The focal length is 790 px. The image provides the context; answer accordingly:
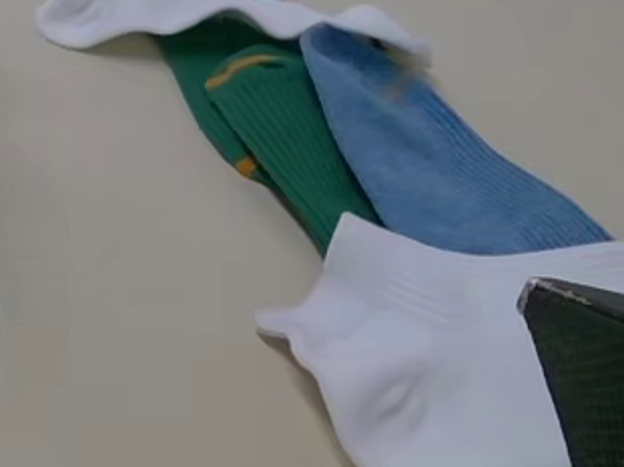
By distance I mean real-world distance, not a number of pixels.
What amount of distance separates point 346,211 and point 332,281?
0.043 meters

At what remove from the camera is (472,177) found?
34.0 centimetres

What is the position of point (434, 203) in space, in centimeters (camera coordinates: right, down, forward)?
(4.7, -1.2, 32.0)

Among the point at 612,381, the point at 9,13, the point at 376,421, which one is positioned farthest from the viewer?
the point at 9,13

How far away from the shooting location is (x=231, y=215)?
30.6 cm

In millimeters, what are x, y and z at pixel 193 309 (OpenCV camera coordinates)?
(-40, 26, 263)

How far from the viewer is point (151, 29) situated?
1.240 feet

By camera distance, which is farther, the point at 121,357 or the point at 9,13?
the point at 9,13

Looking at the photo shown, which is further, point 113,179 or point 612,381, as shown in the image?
point 113,179

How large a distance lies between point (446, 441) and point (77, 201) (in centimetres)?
15.7

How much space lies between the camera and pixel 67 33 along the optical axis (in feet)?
1.281

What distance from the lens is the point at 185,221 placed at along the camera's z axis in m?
0.298

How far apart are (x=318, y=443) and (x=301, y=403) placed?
15mm

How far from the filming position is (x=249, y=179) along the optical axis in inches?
12.87

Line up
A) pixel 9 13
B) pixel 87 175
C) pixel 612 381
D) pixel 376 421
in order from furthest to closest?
pixel 9 13, pixel 87 175, pixel 376 421, pixel 612 381

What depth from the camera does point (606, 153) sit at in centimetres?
40.4

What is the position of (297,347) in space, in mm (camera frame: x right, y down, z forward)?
(-5, 36, 253)

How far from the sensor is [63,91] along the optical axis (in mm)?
350

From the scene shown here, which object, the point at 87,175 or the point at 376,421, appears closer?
the point at 376,421

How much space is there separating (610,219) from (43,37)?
0.283 metres

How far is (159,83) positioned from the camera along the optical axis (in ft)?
1.223

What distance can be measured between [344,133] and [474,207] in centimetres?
6.1

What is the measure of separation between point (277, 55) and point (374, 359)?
168 millimetres
